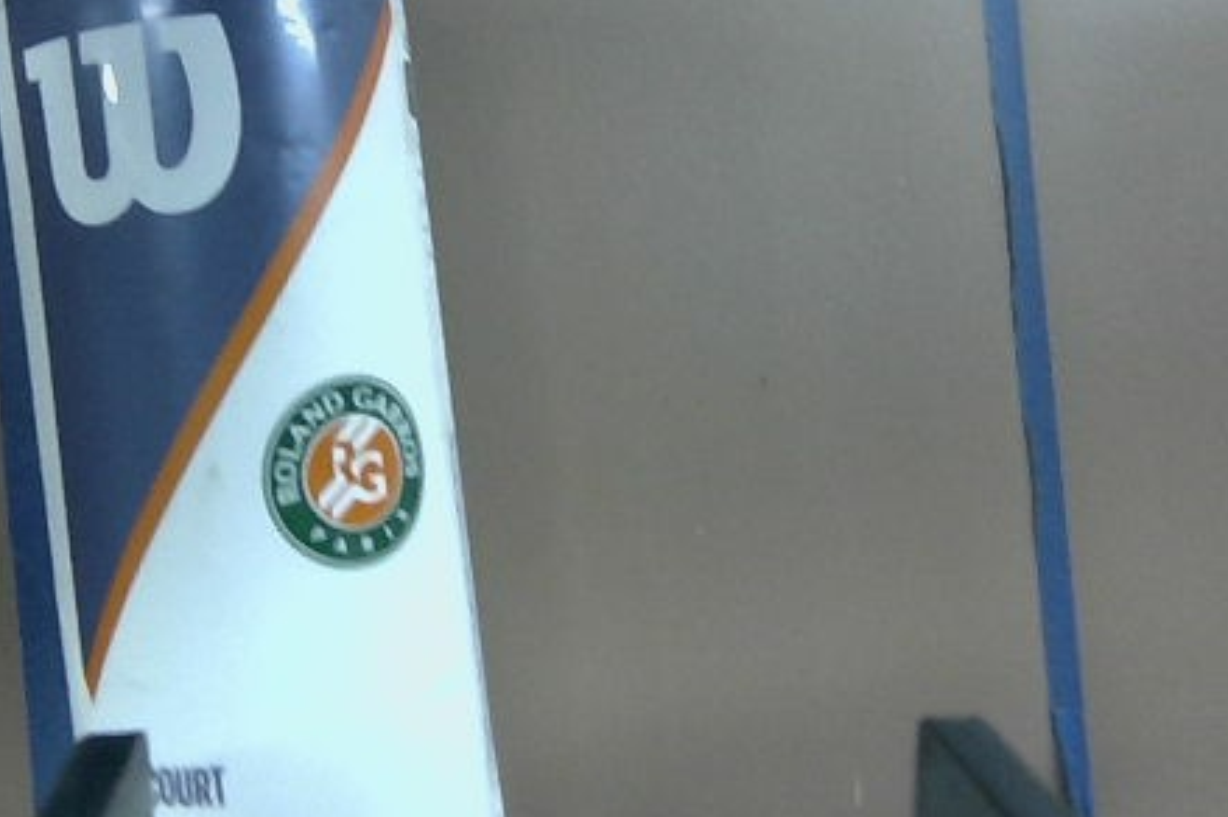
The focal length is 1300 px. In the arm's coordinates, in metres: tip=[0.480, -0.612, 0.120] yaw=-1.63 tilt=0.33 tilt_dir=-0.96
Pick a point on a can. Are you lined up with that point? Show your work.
Can: pixel (233, 477)
Where the gripper would land: (412, 671)
Offset right in the image ≈ -0.030 m
Offset up in the image ≈ 0.033 m
Image right, in the arm's axes = (cos(yaw), sin(yaw)) = (cos(-1.63), sin(-1.63)) = (-0.059, -0.998)
Image up, in the arm's axes = (-sin(yaw), cos(yaw)) = (0.998, -0.059)
Move = offset right · image right + offset up · image up = -0.030 · (-0.059, -0.998) + 0.033 · (0.998, -0.059) = (0.035, 0.028) m
New position = tip + move = (0.480, -0.612) + (0.035, 0.028) = (0.515, -0.584) m
Length of the move = √(0.035² + 0.028²) = 0.045 m
Lined up (within 0.02 m)? 0.045 ≥ 0.02, so no
